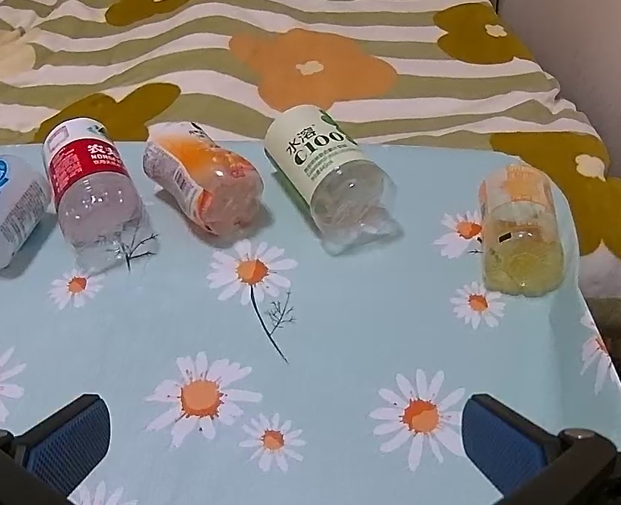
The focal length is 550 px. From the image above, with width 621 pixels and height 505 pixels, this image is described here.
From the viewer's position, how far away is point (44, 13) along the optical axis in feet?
3.73

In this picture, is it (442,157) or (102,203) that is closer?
(102,203)

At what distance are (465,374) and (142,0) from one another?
3.762ft

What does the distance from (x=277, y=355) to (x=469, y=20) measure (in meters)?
0.95

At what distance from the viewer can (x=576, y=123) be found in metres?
0.75

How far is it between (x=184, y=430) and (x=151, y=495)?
4.5 centimetres

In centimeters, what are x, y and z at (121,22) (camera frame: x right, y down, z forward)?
(-40.5, -50.6, 108.3)

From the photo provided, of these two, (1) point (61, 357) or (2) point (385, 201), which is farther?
(2) point (385, 201)

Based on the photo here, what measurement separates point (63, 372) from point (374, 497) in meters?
0.21

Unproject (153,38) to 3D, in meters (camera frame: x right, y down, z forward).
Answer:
(-0.299, -0.417, 0.986)

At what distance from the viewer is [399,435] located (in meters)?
0.31

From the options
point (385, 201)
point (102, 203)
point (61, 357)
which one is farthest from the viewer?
point (385, 201)

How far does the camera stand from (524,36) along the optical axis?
126.0cm

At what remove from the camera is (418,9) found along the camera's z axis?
109.9 cm

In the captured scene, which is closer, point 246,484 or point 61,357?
point 246,484

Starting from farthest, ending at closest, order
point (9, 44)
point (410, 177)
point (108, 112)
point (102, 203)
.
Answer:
point (9, 44) > point (108, 112) > point (410, 177) > point (102, 203)

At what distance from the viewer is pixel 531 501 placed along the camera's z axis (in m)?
0.07

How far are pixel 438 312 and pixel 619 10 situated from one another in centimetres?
86.5

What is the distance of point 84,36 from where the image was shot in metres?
1.04

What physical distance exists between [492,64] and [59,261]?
0.83 m

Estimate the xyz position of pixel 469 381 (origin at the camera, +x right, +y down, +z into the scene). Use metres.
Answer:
(0.102, 0.081, 0.334)

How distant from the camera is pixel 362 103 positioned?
0.86 metres

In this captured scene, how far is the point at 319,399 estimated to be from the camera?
32.3 cm
